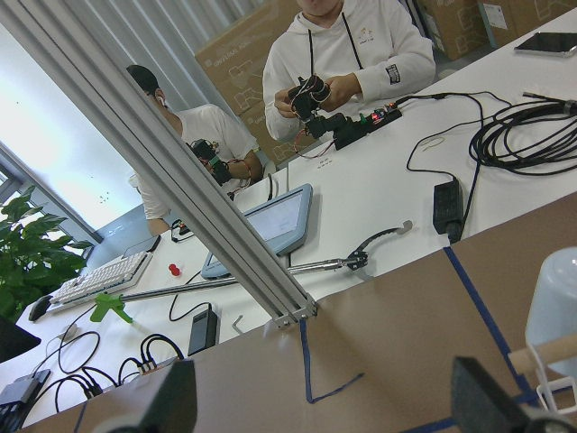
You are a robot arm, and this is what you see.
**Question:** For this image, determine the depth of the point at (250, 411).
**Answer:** 57.3 cm

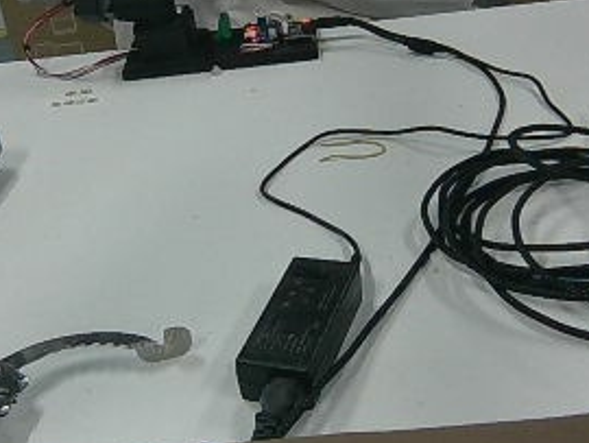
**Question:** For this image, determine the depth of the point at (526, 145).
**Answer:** 79.3 cm

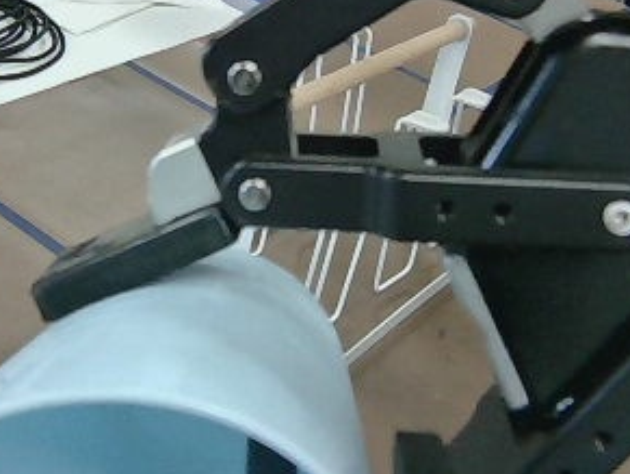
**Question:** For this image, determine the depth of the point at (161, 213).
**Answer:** 16.8 cm

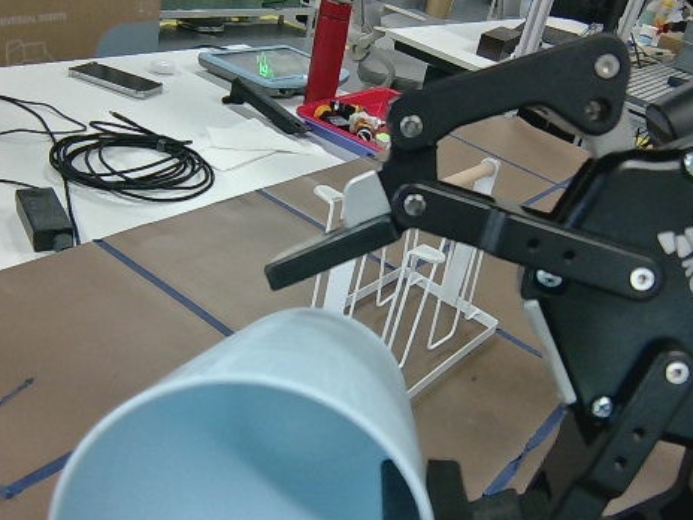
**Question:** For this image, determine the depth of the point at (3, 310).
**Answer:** 62.6 cm

